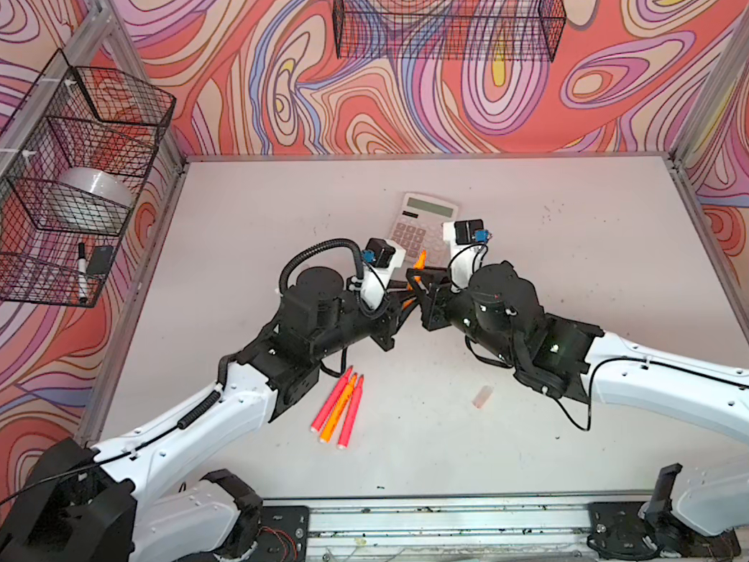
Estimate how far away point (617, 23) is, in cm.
104.2
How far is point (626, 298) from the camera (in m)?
1.007
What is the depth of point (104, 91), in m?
0.969
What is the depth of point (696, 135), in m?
1.224
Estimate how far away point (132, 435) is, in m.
0.466
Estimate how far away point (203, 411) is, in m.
0.508
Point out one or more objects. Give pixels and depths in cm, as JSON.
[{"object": "silver tape roll", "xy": [85, 200], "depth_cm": 70.9}, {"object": "aluminium base rail", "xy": [384, 556], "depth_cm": 73.5}, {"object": "orange pen in bundle", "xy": [346, 392], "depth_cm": 86.9}]
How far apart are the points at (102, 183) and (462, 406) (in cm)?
64.8
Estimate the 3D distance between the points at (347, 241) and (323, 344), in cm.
14.9
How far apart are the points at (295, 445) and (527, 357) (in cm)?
44.4
